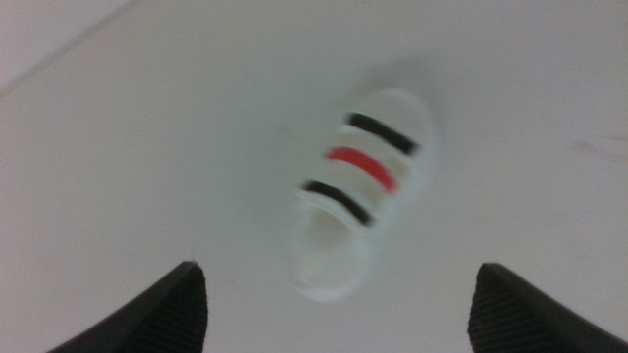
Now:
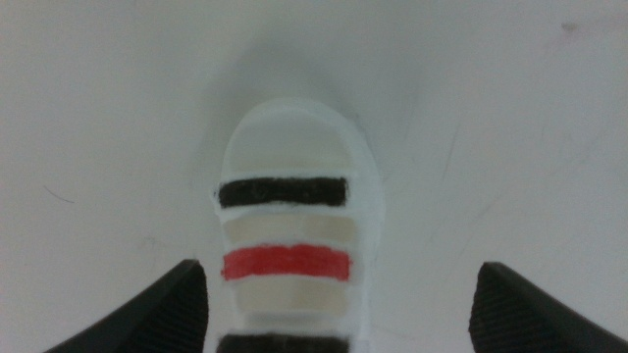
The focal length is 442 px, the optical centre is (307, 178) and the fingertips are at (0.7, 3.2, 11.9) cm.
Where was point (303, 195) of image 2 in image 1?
[392, 139]
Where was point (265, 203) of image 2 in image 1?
[370, 132]
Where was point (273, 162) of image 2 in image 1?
[385, 118]
